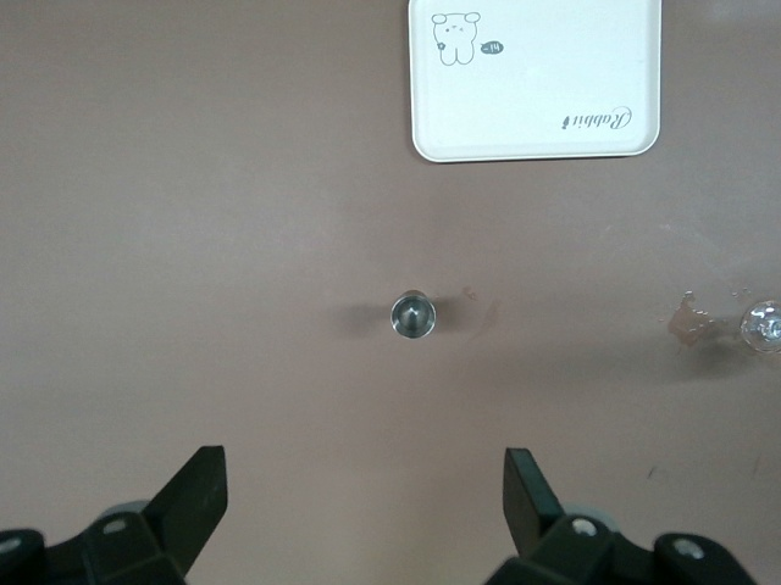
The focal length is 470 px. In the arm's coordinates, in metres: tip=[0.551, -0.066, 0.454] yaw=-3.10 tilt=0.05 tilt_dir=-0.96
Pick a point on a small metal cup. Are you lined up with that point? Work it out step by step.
Small metal cup: at (413, 313)
Where the gripper would land: (396, 329)
Gap right in the image ~ 0.022 m
Gap up in the image ~ 0.020 m
Image right, in the arm's axes = (cos(yaw), sin(yaw)) = (cos(-3.10), sin(-3.10)) = (-0.999, -0.042)
Image up, in the arm's axes = (-sin(yaw), cos(yaw)) = (0.042, -0.999)
Move = gap right * image right + gap up * image up = 0.022 * (-0.999, -0.042) + 0.020 * (0.042, -0.999) = (-0.021, -0.021) m
Target = tip + move = (0.551, -0.066) + (-0.021, -0.021) = (0.530, -0.087) m
Length of the move = sqrt((-0.021)**2 + (-0.021)**2) = 0.030 m
Lined up (within 0.02 m)? 0.030 >= 0.02, so no
